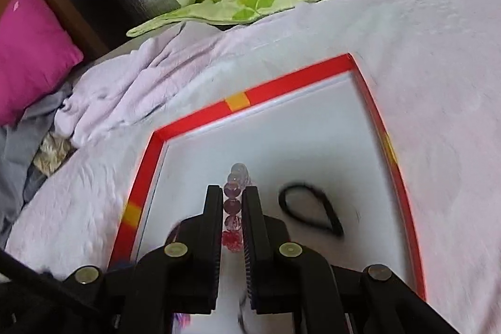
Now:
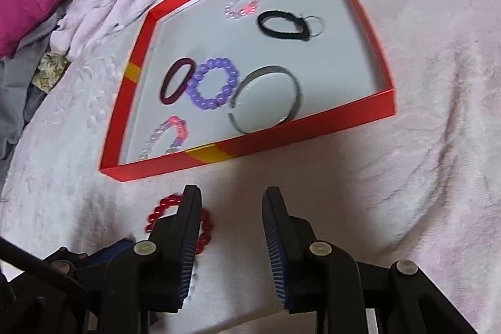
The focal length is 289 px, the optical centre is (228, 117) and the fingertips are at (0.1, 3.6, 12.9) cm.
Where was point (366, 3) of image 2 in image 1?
[412, 182]
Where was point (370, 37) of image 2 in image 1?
[411, 239]
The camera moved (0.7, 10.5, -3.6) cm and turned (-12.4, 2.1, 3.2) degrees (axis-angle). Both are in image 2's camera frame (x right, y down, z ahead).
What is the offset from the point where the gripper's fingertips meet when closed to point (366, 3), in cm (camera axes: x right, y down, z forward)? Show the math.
Match in image 1: (412, 182)
Lens distortion: too large to triangulate
Depth by eye ≈ 22.9 cm
Right of the camera ≈ 12.7 cm
Down from the camera ≈ -10.6 cm
Offset = (right, down, depth) - fingertips = (12.7, -10.6, 22.9) - (0.1, 3.6, 12.9) = (12.6, -14.2, 10.0) cm
Would closing now pinch that exact spot? no
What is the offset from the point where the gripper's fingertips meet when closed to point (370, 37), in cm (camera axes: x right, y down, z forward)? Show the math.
Match in image 1: (411, 239)
Lens distortion: too large to triangulate
Depth by eye ≈ 19.1 cm
Right of the camera ≈ 10.6 cm
Down from the camera ≈ -6.0 cm
Offset = (right, down, depth) - fingertips = (10.6, -6.0, 19.1) - (0.1, 3.6, 12.9) = (10.5, -9.6, 6.2) cm
Would closing now pinch that exact spot? no
